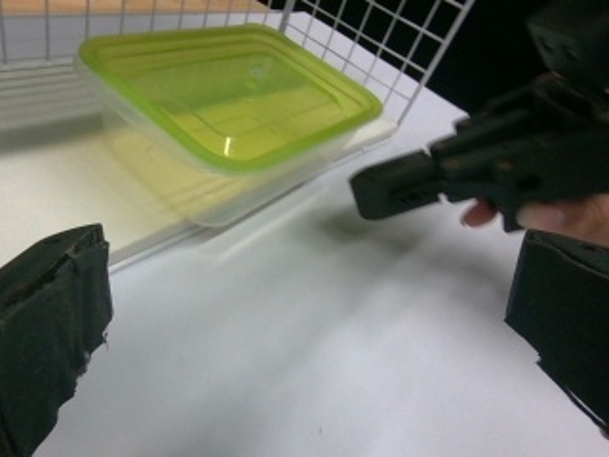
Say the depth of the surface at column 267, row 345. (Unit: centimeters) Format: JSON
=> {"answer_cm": 18.5}
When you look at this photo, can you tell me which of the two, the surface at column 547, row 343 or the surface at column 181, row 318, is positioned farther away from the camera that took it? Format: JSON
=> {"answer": "surface at column 181, row 318"}
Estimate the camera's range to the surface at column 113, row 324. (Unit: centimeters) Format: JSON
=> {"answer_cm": 16.3}
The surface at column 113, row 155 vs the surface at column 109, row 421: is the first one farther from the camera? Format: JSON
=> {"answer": true}
